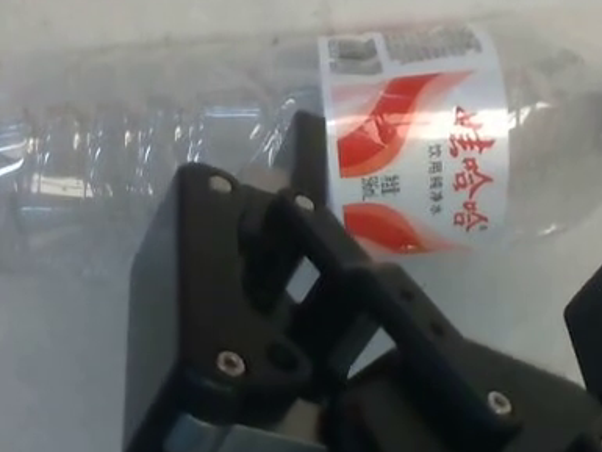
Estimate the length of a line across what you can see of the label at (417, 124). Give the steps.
True size ≈ 6.3 cm
Endpoints: (410, 30), (427, 250)
Apparent size = sqrt((427 - 410)^2 + (250 - 30)^2) = 221 px
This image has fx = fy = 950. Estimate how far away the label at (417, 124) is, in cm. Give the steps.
Depth = focal length * true size / apparent size = 950 * 6.3 / 221 = 27.1 cm
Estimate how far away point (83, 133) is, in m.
0.253
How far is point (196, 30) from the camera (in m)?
0.293
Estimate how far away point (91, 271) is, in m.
0.278
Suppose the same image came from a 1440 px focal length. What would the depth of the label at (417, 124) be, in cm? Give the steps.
Depth = focal length * true size / apparent size = 1440 * 6.3 / 221 = 41.0 cm
